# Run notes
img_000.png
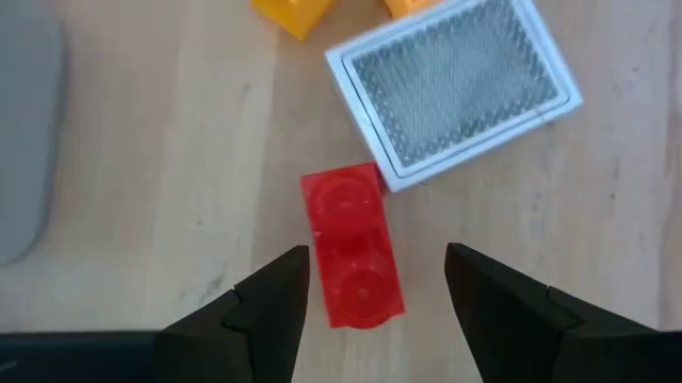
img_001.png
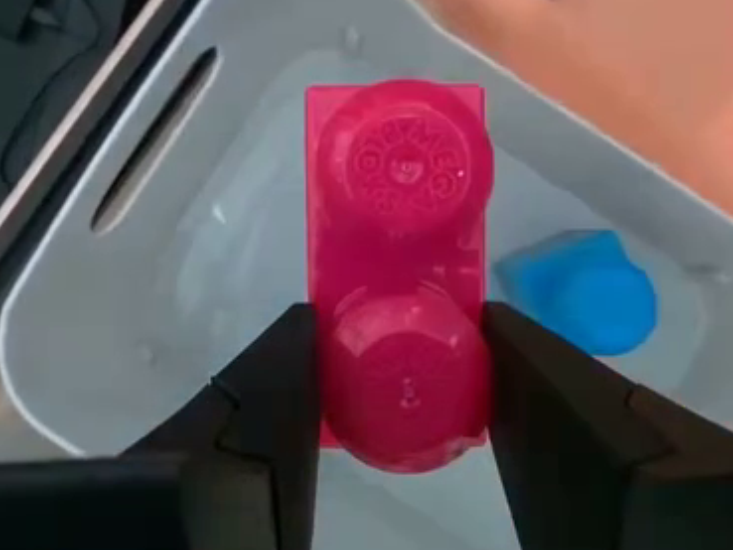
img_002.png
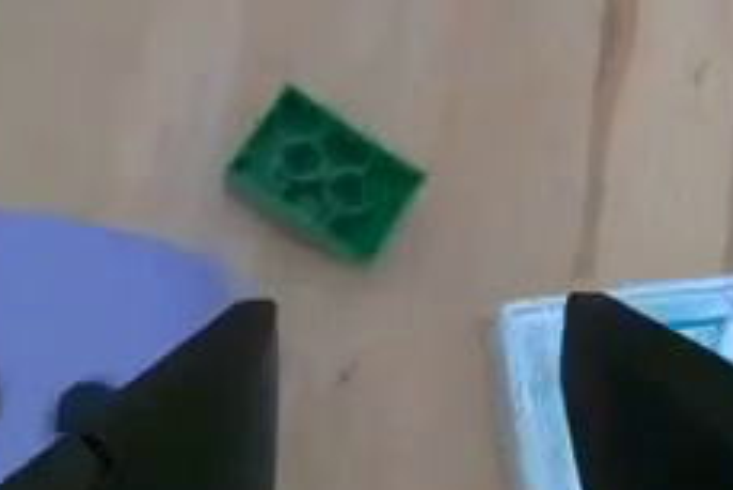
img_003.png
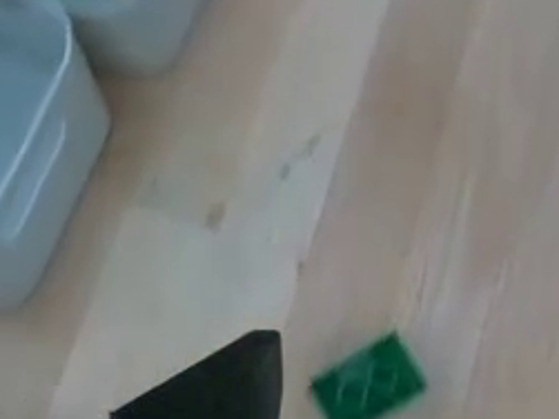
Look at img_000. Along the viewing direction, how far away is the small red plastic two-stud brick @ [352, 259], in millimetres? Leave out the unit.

125

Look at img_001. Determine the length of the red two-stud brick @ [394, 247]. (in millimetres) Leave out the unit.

57

